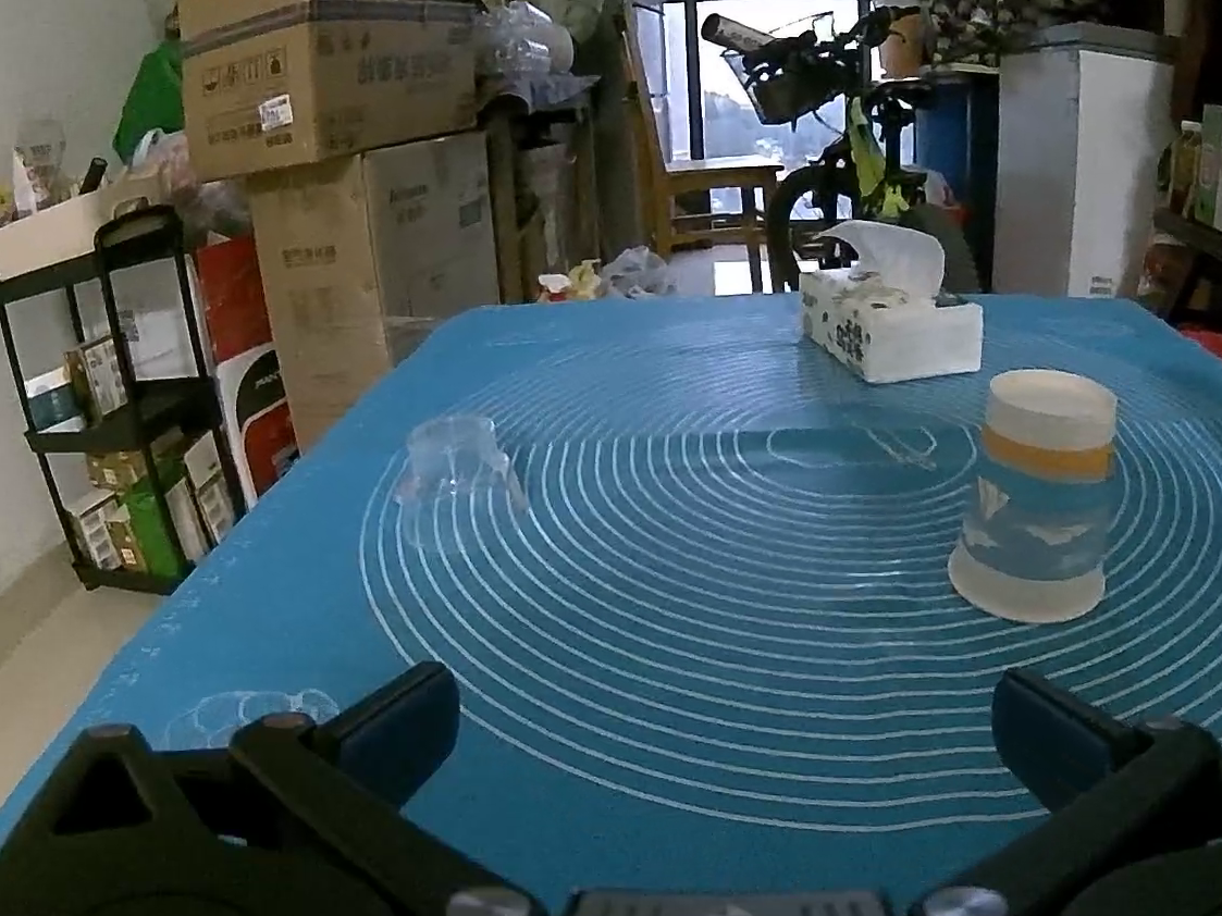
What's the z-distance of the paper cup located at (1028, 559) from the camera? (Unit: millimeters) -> 275 mm
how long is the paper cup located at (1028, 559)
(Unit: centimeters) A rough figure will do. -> 9 cm
